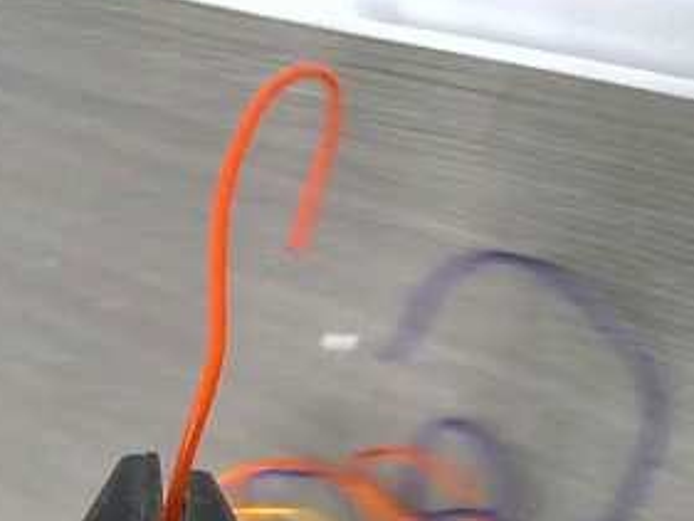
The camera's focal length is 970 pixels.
Find the depth of the spot at pixel [465, 245].
Options: 24.0 centimetres | 11.6 centimetres
Answer: 24.0 centimetres
How far does the spot at pixel [482, 465] lie from the point of view of this shot?
Options: 24.7 centimetres | 57.1 centimetres | 37.6 centimetres
Answer: 24.7 centimetres
Work out how far the spot at pixel [38, 149] is from the camera's viewpoint.
Options: 29.6 centimetres | 19.1 centimetres | 46.0 centimetres
Answer: 29.6 centimetres
Give the depth of the spot at pixel [692, 403] relative to the camera.
Options: 46.0 centimetres | 22.3 centimetres
Answer: 22.3 centimetres
